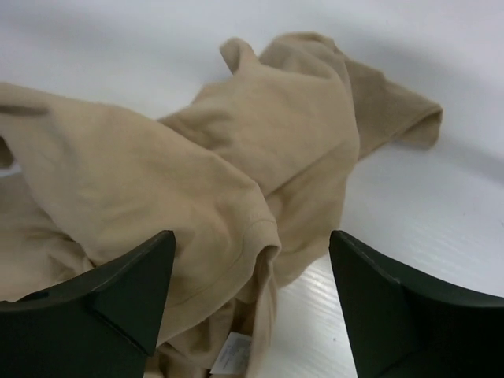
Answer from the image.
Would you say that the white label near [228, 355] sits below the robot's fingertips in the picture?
yes
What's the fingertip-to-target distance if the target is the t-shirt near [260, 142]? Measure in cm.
6.7 cm
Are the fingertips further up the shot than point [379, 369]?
yes
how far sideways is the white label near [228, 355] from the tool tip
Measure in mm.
left 17 mm
